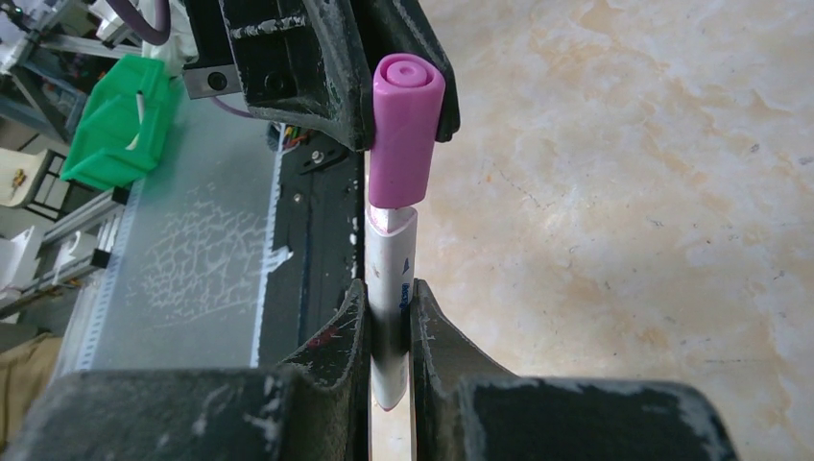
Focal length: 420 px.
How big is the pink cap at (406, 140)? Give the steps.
True size ~ 3.0 cm
Opposite edges: (403, 206), (410, 55)
Size in the image = sqrt((410 - 403)**2 + (206 - 55)**2) = 151 px
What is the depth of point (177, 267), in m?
0.543
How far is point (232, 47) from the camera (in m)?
0.121
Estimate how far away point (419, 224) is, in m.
0.361
